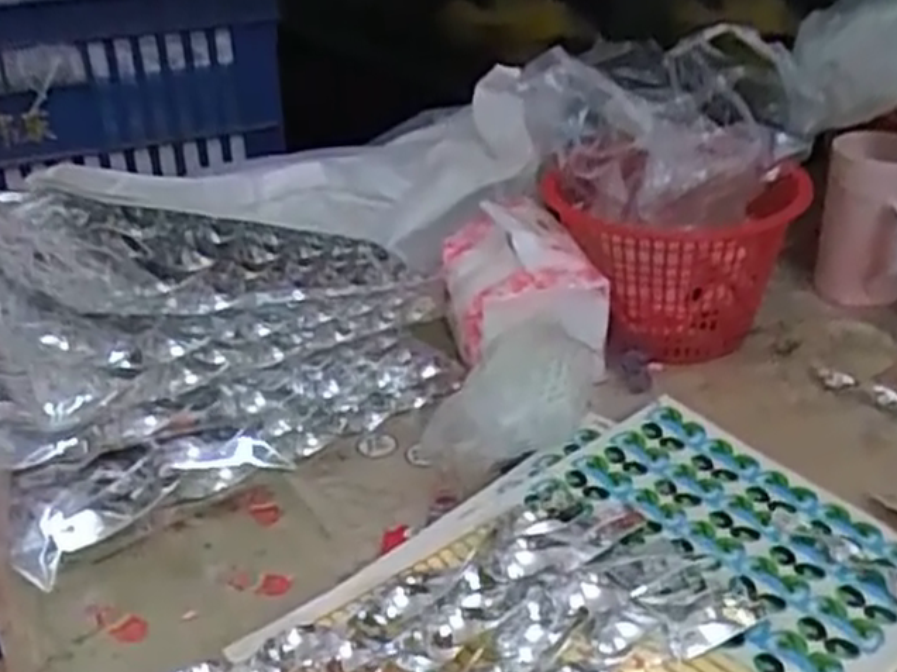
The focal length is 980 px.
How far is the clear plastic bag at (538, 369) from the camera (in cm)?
68.5
